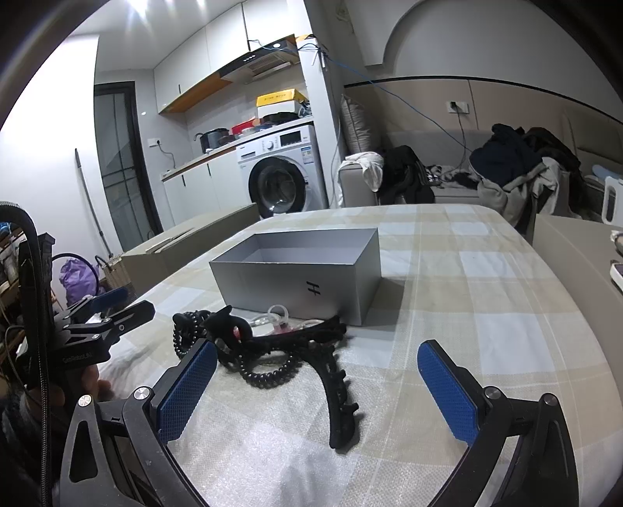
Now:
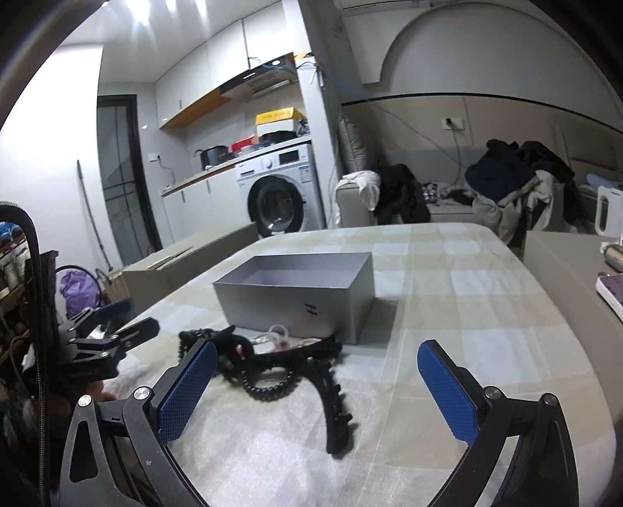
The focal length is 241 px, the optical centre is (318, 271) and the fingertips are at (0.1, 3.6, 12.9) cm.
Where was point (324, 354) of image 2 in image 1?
[328, 336]
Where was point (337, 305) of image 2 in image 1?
[341, 285]
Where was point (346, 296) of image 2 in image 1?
[351, 274]
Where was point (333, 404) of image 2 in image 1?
[337, 392]
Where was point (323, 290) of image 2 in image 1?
[326, 267]
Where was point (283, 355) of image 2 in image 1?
[283, 337]
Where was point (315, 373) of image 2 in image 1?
[318, 357]
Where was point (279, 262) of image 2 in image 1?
[280, 240]
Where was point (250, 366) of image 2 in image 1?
[248, 349]
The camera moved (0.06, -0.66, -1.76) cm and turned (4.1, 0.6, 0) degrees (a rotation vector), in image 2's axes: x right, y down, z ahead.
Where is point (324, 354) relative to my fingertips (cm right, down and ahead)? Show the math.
Same point in image 1: (328, 336)
Lens distortion: small
Corrected for the turn = (328, 336) rotated by (-4.1, -0.6, 0) degrees = (326, 355)
Parallax in x = 326 - 324 = 2 px, too small to triangulate
Depth ~ 21.7 cm
Right of the camera ~ 0.6 cm
Down from the camera ~ 7.8 cm
Offset = (right, down, depth) - fingertips = (0.6, 7.8, 21.7) - (0.1, 3.6, 12.9) = (0.5, 4.2, 8.8) cm
If I closed now, would that point be between the fingertips? no
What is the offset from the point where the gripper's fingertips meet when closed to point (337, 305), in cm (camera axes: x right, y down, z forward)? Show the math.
Same point in image 1: (341, 285)
Lens distortion: small
Corrected for the turn = (341, 285) rotated by (-4.1, -0.6, 0) degrees = (339, 302)
Parallax in y = 302 - 305 = -3 px, too small to triangulate
Depth ~ 23.0 cm
Right of the camera = (x - centre x) * depth / focal length = (337 - 318) * 23.0 / 241 = 1.8 cm
Down from the camera = (y - centre y) * depth / focal length = (305 - 271) * 23.0 / 241 = 3.2 cm
Offset = (right, down, depth) - fingertips = (1.8, 3.2, 23.0) - (0.1, 3.6, 12.9) = (1.7, -0.4, 10.1) cm
If I closed now, would that point be between the fingertips? no
